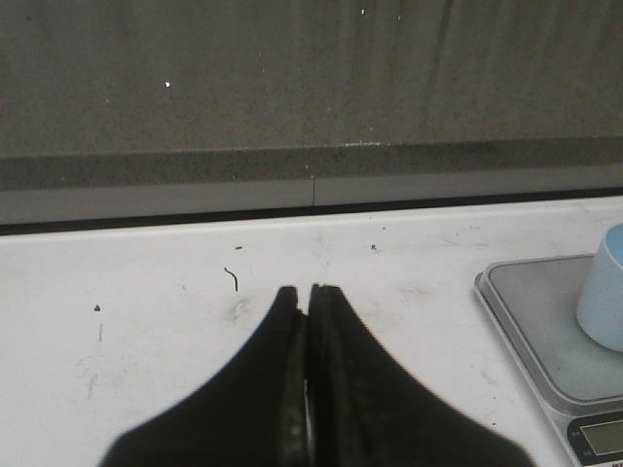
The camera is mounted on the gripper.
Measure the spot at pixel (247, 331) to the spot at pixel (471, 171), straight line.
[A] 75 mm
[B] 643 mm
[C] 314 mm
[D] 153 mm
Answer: C
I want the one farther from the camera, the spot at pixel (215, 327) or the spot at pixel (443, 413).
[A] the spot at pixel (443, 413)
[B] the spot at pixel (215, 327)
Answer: B
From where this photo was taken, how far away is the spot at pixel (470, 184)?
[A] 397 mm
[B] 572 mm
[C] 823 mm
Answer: B
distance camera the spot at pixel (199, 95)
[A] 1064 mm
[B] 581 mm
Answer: B
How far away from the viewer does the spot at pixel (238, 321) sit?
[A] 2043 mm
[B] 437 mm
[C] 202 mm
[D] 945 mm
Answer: B
